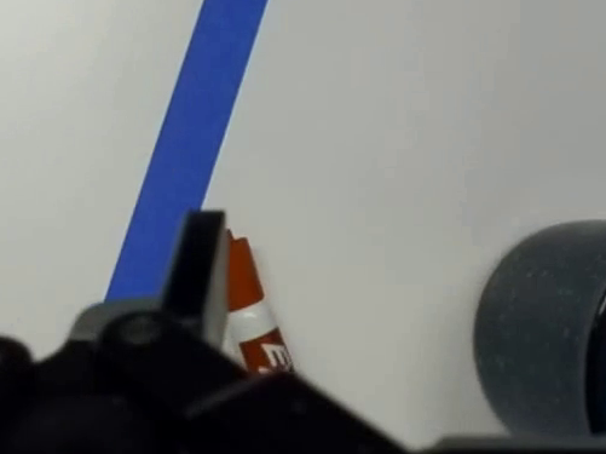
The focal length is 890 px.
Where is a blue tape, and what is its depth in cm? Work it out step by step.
Position in the image: (188, 143)
Opposite edges: (200, 11), (257, 30)
Size in the image = √((257 − 200)² + (30 − 11)²) = 60 px
Actual size ≈ 2.3 cm
Distance from the camera = focal length × actual size / size in the image = 890 × 2.3 / 60 = 34.1 cm
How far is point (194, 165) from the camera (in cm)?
33.5
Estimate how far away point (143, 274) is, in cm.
32.8
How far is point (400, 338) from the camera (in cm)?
35.1
